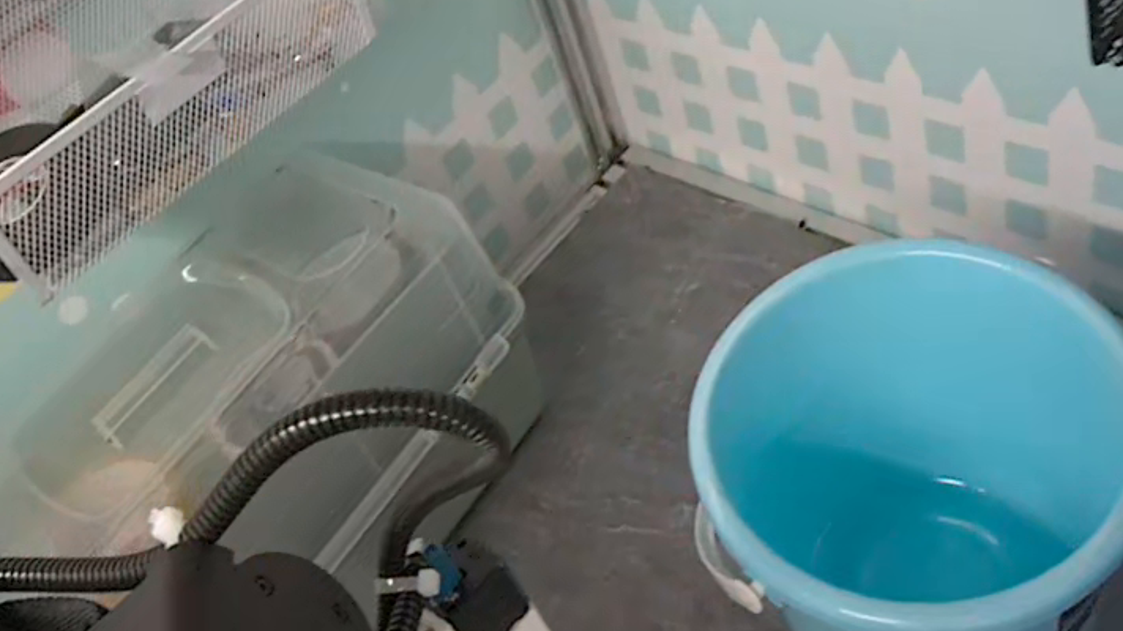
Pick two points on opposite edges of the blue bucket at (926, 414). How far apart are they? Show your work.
Physical span ~ 21.7 cm
Edge pixels: (701, 380), (1116, 564)
Apparent span = sqrt((1116 - 701)**2 + (564 - 380)**2) = 454 px
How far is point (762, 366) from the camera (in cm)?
61.0
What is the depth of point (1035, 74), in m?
0.699
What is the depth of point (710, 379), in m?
0.584
